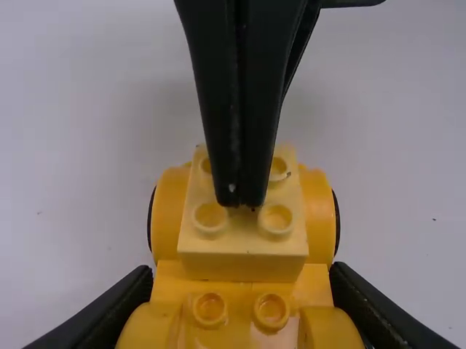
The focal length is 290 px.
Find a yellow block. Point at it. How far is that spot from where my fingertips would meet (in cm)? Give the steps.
Where the fingertips would meet: pixel (240, 280), depth: about 9.5 cm
Yellow block: pixel (240, 243), depth: about 7.1 cm
Ahead = object depth - fingertip depth = 7.1 - 9.5 = -2.4 cm
Right of the fingertips: about 0.0 cm
Down from the fingertips: about -1.8 cm
Total distance = sqrt(ahead^2 + right^2 + down^2) = sqrt((-2.4)^2 + 0.0^2 + (-1.8)^2) = 3.0 cm
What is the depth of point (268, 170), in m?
0.064
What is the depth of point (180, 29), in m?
0.205
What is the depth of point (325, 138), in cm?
14.4
